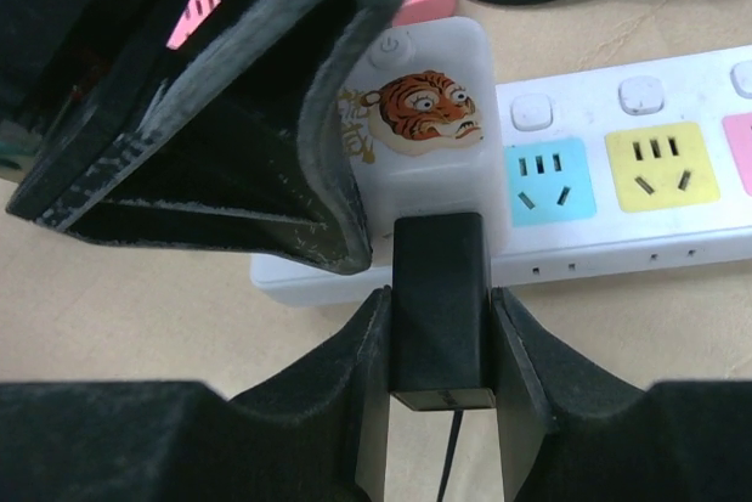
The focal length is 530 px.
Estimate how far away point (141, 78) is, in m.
0.081
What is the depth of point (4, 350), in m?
0.260
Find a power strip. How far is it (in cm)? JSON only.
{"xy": [665, 180], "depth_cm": 18.3}
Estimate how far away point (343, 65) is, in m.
0.064
